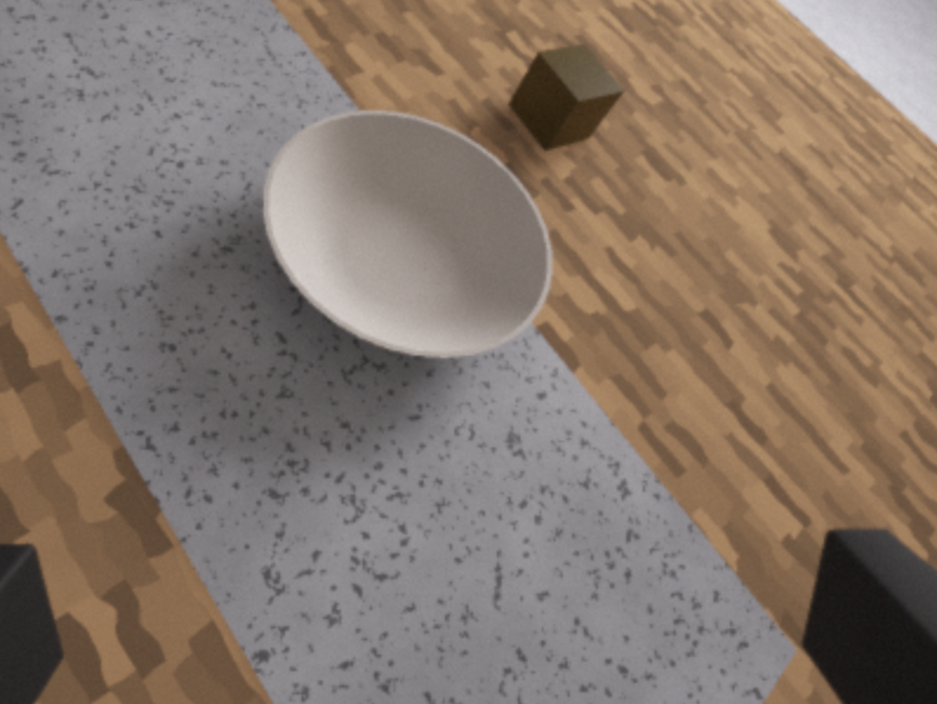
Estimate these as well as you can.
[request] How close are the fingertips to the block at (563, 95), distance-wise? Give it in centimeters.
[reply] 43.7
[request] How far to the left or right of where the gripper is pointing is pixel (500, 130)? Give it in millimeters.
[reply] 61 to the right
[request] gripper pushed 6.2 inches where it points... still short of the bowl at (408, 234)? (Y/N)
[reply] Y.
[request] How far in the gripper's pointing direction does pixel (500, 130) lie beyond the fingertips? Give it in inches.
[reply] 17.3
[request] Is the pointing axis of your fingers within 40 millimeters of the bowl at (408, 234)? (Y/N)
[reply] Y.
